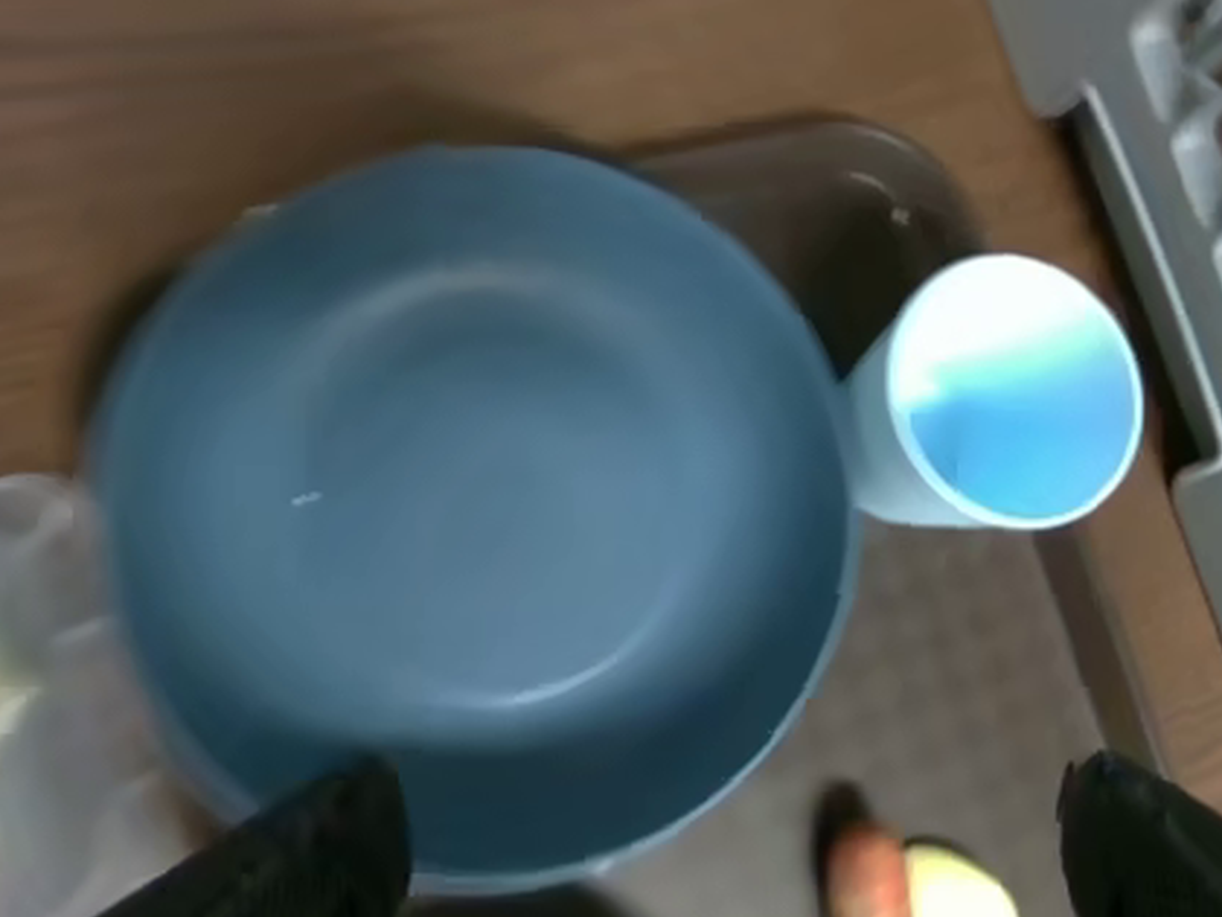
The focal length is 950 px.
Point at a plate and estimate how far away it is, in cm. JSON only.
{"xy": [478, 496], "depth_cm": 30.0}
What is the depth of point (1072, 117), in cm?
37.4
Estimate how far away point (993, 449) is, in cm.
31.0
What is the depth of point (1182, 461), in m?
0.369
